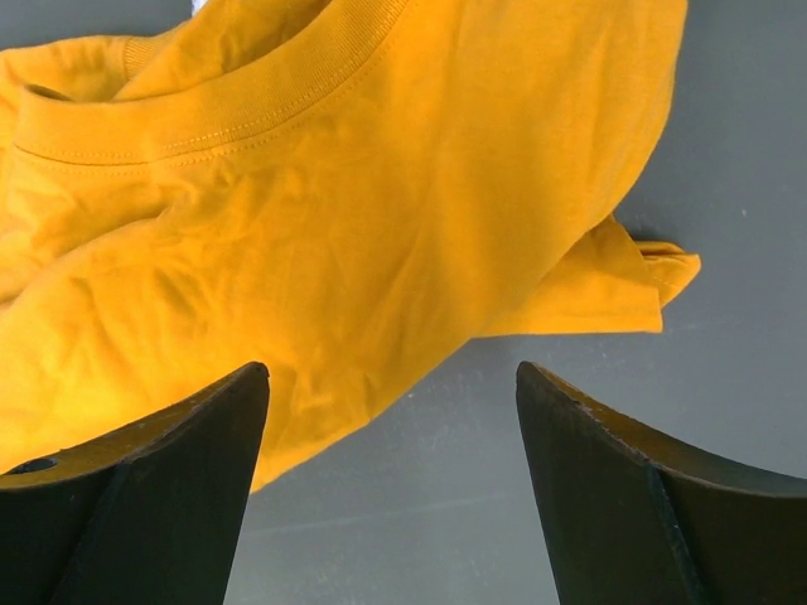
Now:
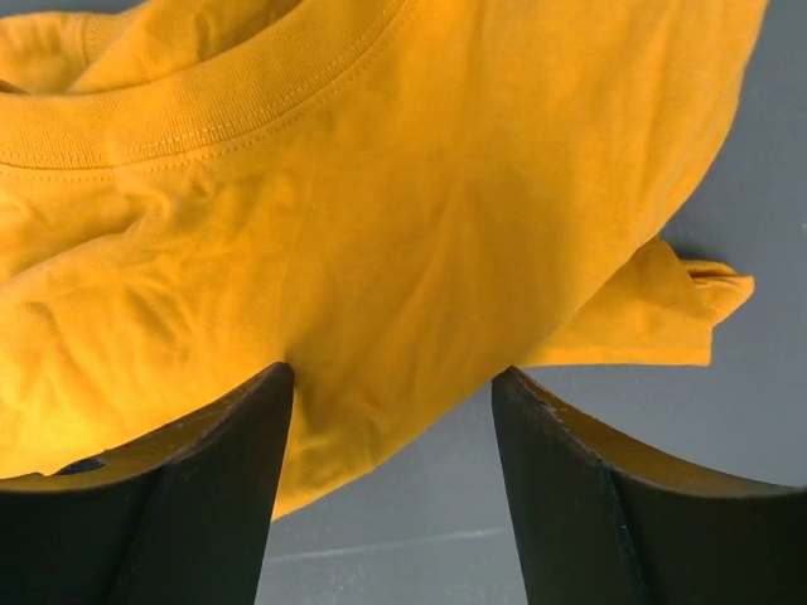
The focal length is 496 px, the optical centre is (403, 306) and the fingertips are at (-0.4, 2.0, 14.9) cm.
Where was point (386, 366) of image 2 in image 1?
[379, 330]
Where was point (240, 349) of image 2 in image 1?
[252, 321]
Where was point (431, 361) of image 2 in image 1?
[419, 326]
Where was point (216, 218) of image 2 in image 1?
[234, 207]
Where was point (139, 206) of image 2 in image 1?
[169, 195]
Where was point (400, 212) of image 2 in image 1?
[391, 199]
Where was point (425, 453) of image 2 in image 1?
[416, 423]
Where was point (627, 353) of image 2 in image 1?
[589, 322]
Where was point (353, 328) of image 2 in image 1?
[351, 299]
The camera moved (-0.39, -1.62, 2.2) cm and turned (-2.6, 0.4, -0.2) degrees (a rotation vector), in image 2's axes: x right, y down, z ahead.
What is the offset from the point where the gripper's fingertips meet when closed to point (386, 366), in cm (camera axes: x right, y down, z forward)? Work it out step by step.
Same point in image 1: (379, 330)
Lens distortion: small
Corrected for the turn = (379, 330) rotated by (2.6, -0.4, 0.2) degrees = (376, 307)
Disparity in y = 307 - 366 = -59 px
Pixels from centre = 307 - 306 = 1 px
Depth = (focal length · move down - pixels from centre · move ahead) / disparity = (496 · (-1.62) - 1 · 2.2) / (-59) = (-803.52 - 2.2) / (-59) = -805.72 / (-59) = 13.7 cm
Right of the camera = (x - centre x) · depth / focal length = (386 - 403) · 13.7 / 496 = -0.5 cm
Down from the camera = (y - centre y) · depth / focal length = (366 - 306) · 13.7 / 496 = 1.7 cm
From the fingertips = (right, down, depth) - fingertips = (-0.5, 1.7, 13.7) - (-0.4, 2.0, 14.9) = (-0.1, -0.3, -1.2) cm
Is that point where the fingertips would close? maybe
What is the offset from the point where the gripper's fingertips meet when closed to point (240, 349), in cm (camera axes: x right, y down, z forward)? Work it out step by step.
Same point in image 1: (252, 321)
Lens distortion: small
Corrected for the turn = (252, 321) rotated by (2.6, -0.4, 0.2) degrees = (248, 298)
Disparity in y = 298 - 349 = -51 px
Pixels from centre = 298 - 306 = -8 px
Depth = (focal length · move down - pixels from centre · move ahead) / disparity = (496 · (-1.62) - (-8) · 2.2) / (-51) = (-803.52 - (-17.6)) / (-51) = -785.92 / (-51) = 15.4 cm
Right of the camera = (x - centre x) · depth / focal length = (240 - 403) · 15.4 / 496 = -5.1 cm
Down from the camera = (y - centre y) · depth / focal length = (349 - 306) · 15.4 / 496 = 1.3 cm
From the fingertips = (right, down, depth) - fingertips = (-5.1, 1.3, 15.4) - (-0.4, 2.0, 14.9) = (-4.7, -0.7, 0.5) cm
Is that point where the fingertips would close? maybe
